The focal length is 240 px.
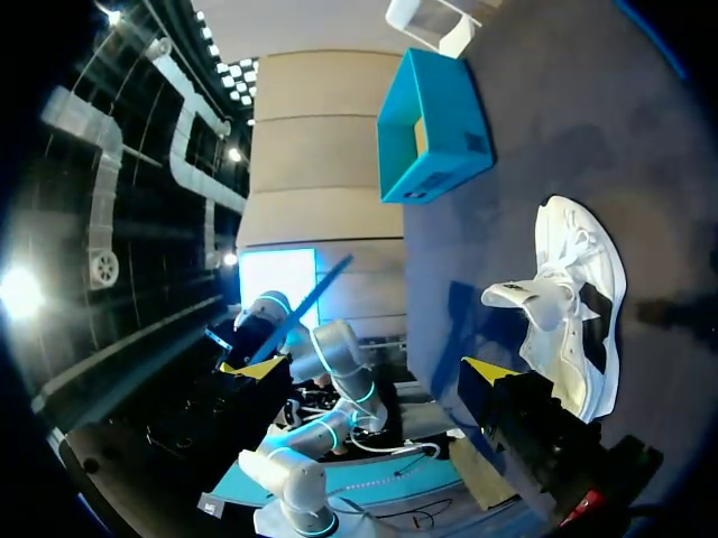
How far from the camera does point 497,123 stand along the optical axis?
0.33 m

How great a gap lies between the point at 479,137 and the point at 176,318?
212.27 inches

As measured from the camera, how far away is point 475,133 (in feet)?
1.17

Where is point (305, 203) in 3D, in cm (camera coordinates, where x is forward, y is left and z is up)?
(203.6, 63.5, 66.5)

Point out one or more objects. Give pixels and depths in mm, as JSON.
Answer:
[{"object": "shoe", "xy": [573, 303], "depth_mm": 165}]

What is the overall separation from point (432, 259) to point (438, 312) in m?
0.16

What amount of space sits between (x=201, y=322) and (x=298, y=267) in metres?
4.31

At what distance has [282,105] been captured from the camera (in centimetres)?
182.0

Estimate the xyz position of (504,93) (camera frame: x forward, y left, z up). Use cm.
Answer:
(28.3, -23.4, 33.0)

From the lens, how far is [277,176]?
2.05 m

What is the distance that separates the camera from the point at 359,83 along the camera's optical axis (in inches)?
73.99

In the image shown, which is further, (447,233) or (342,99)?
(342,99)

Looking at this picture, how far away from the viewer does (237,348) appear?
0.26m

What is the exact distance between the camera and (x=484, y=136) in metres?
0.36

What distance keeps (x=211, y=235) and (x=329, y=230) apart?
4556 mm

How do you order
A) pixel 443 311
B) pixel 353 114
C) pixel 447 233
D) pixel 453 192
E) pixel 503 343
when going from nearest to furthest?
pixel 503 343 < pixel 453 192 < pixel 447 233 < pixel 443 311 < pixel 353 114

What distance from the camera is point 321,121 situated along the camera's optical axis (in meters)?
2.00

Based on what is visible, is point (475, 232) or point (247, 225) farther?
point (247, 225)
